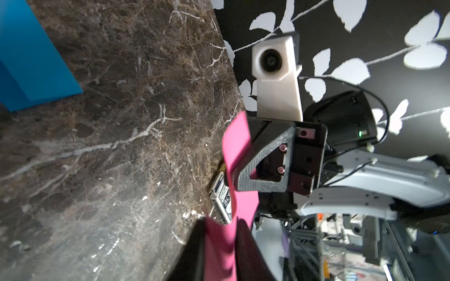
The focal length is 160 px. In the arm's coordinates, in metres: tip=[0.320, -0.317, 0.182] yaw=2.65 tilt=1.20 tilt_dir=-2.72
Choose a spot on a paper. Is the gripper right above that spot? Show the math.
Paper: at (235, 146)
Spot straight below the gripper: (98, 213)
Gap right in the picture ≈ 0.006 m
Gap up in the picture ≈ 0.046 m
Picture right, in the arm's axes = (cos(yaw), sin(yaw)) = (cos(2.65), sin(2.65)) = (-0.882, 0.472)
Picture up, in the arm's axes = (-sin(yaw), cos(yaw)) = (-0.472, -0.882)
Move = gap right × picture right + gap up × picture up = 0.006 × (-0.882, 0.472) + 0.046 × (-0.472, -0.882) = (-0.027, -0.038) m
Target = tip + move = (0.320, -0.317) + (-0.027, -0.038) = (0.293, -0.355) m
Distance to move = √((-0.027)² + (-0.038)²) = 0.047 m
Lined up (within 0.02 m)? 0.047 ≥ 0.02, so no
